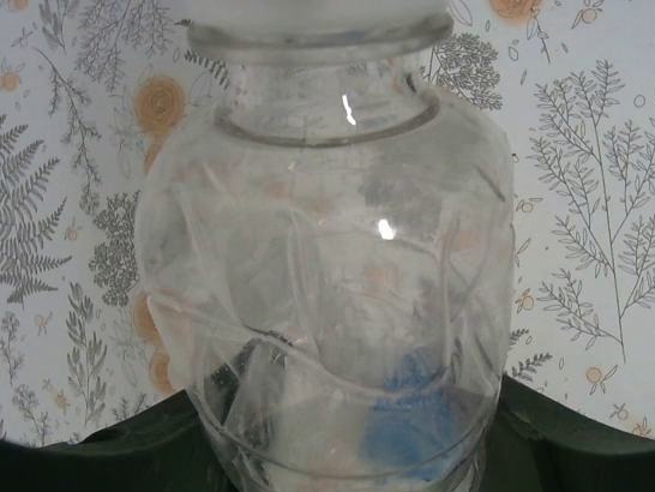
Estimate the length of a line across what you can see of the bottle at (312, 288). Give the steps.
Physical span ≈ 25.6 cm
Edge pixels: (142, 288), (511, 288)
Apparent span = 511 − 142 = 369 px
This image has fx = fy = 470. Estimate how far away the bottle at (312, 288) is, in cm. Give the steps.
Depth = focal length × physical span ÷ apparent span = 470 × 25.6 ÷ 369 = 32.6 cm
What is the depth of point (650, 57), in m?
0.255
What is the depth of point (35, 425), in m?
0.368
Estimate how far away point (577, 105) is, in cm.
26.5
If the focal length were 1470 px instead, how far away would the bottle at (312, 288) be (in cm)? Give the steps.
Depth = focal length × physical span ÷ apparent span = 1470 × 25.6 ÷ 369 = 102.0 cm
